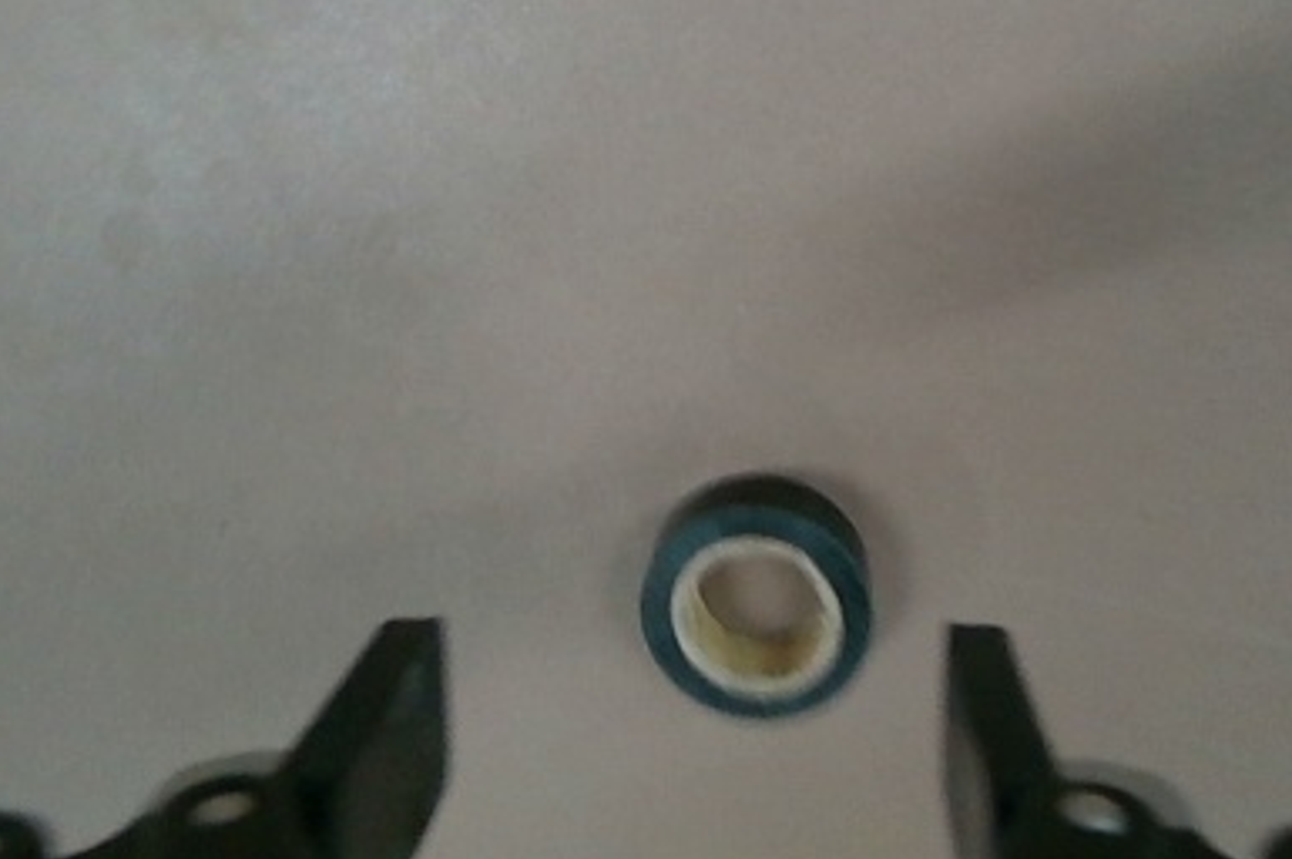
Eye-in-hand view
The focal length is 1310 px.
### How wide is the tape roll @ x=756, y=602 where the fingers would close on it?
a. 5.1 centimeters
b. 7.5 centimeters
a

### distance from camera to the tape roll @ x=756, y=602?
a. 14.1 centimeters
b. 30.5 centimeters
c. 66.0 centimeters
b

